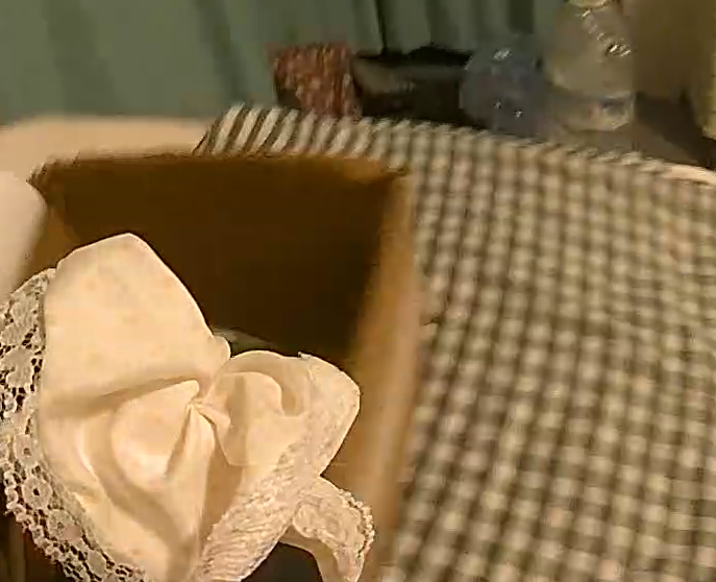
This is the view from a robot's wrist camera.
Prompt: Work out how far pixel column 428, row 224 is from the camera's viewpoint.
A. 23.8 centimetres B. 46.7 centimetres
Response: B

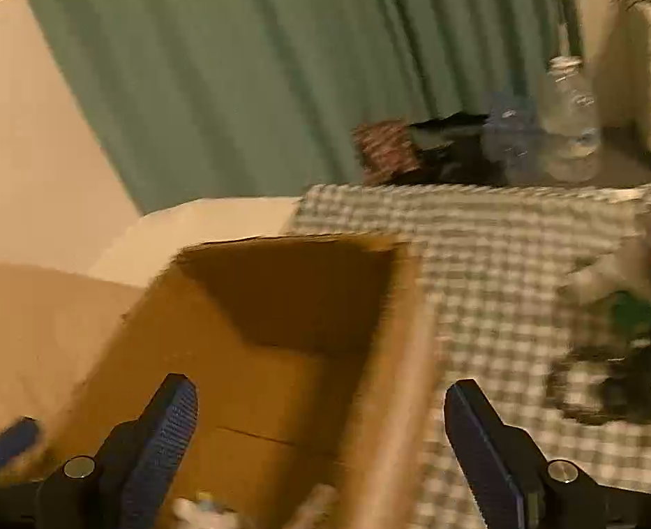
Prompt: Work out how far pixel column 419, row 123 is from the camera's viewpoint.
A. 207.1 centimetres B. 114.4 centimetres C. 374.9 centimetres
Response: A

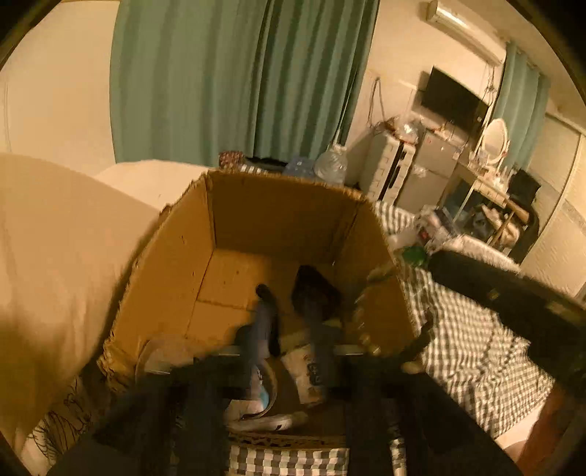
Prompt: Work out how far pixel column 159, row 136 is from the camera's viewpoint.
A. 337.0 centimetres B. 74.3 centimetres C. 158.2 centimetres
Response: B

